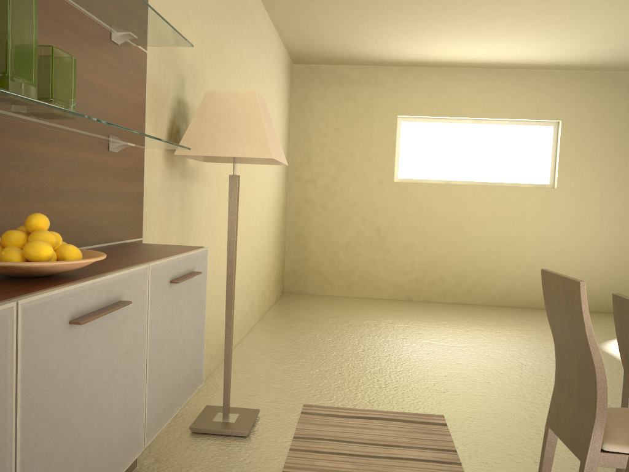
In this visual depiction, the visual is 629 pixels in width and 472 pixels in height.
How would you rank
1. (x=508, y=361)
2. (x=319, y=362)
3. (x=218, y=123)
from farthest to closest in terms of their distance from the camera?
(x=508, y=361), (x=319, y=362), (x=218, y=123)

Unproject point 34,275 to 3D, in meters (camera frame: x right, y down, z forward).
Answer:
(-0.63, 0.09, 1.22)

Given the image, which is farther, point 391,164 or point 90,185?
point 391,164

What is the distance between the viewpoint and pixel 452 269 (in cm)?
702

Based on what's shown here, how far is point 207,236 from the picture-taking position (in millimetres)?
3563

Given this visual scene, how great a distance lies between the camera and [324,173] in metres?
7.09

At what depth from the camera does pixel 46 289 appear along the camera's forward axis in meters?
1.13

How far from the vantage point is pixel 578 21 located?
500 cm

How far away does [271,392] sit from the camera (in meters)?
3.51

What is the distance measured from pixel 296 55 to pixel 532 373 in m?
4.49

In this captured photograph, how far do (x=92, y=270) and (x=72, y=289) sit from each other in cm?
24

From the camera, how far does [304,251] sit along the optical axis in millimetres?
7176

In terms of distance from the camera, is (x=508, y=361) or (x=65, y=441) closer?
(x=65, y=441)

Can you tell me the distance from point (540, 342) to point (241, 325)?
2.85 meters

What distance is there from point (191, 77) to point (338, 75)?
4.22 m

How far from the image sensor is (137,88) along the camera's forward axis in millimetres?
2282

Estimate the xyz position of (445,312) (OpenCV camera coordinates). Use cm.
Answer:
(155, 90, 643)

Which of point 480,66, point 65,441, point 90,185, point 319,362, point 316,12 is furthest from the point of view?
point 480,66

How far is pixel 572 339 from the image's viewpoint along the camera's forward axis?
196cm

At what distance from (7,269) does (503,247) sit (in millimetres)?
6538

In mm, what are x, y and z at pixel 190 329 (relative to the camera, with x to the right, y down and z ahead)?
(-465, 350, 2037)

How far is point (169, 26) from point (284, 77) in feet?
15.1

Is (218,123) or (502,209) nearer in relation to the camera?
(218,123)
